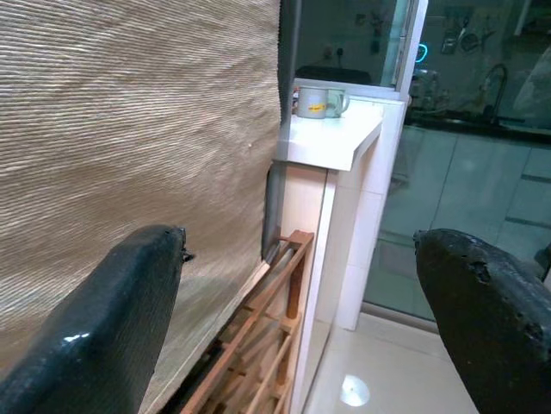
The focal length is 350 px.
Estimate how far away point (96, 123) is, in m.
0.160
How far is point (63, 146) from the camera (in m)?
0.147
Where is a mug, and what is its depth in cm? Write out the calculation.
Location: (312, 98)
Opposite edges: (298, 101), (326, 104)
Size in pixels = √((326 − 298)² + (104 − 101)²) = 28 px
True size ≈ 7.6 cm
Distance = focal length × true size ÷ size in pixels = 350 × 7.6 ÷ 28 = 95.0 cm
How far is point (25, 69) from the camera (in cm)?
12.9
